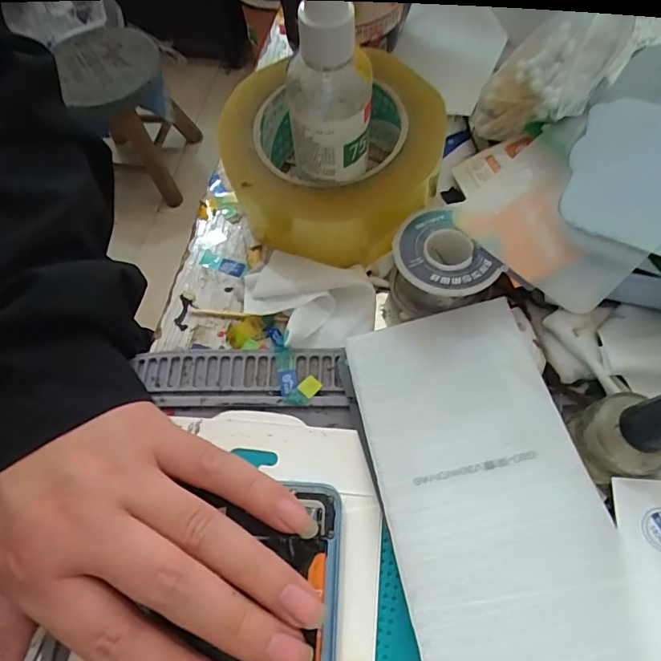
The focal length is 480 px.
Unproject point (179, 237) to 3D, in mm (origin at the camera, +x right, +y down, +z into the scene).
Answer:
(-391, -241, 1242)

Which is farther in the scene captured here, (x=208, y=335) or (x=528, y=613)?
(x=208, y=335)

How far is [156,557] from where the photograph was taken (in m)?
0.173

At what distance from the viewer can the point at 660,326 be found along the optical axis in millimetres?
226

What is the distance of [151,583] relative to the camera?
6.58 inches

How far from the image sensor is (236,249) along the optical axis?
0.287 m

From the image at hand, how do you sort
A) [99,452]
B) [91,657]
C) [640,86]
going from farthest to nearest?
[640,86]
[99,452]
[91,657]

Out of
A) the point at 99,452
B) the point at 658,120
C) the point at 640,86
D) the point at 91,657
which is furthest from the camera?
the point at 640,86

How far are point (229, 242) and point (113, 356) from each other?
0.095 metres

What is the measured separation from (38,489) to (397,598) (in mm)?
148

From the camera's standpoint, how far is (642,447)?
18.1 cm

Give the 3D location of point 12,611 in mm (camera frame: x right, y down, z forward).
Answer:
(-139, 122, 209)

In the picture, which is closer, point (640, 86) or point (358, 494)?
point (358, 494)

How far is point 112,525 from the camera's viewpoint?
17.8cm

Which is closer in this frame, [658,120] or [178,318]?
[658,120]

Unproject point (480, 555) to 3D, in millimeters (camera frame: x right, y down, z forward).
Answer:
(57, 86, 183)

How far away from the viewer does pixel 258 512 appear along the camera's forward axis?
0.639 ft

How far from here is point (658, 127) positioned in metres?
0.212

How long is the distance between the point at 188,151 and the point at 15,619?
49.52 inches

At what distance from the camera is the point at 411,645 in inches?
7.38

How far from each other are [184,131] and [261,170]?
1174 mm

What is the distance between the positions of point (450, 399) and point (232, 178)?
156mm

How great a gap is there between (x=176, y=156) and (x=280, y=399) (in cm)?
123.7
